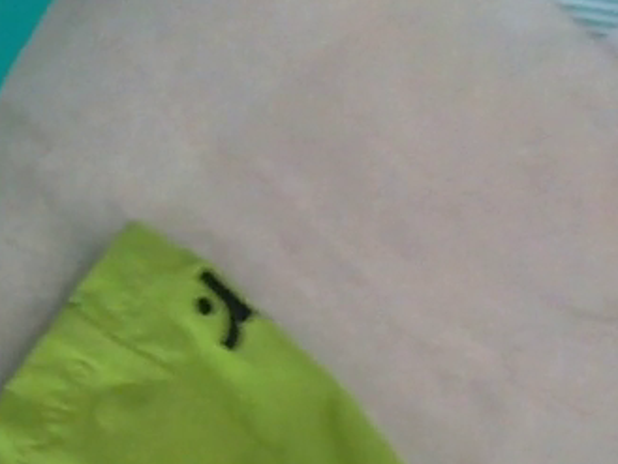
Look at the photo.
Q: Of the spot at pixel x=0, y=299 and the spot at pixel x=318, y=183, which sits deeper in the scene?
A: The spot at pixel x=318, y=183
Q: What's the depth of the spot at pixel x=290, y=309 in this frame? Roughly is fine.
A: 0.31 metres
Q: What is the depth value of the spot at pixel x=235, y=290? Roughly is fine.
A: 0.30 metres
Q: Tell me how far into the scene the spot at pixel x=119, y=365 sits, measured from the camera. Roughly is fine.
A: 0.26 metres
Q: Could you figure out which of the spot at pixel x=370, y=68 and the spot at pixel x=62, y=393 is farther away?
A: The spot at pixel x=370, y=68
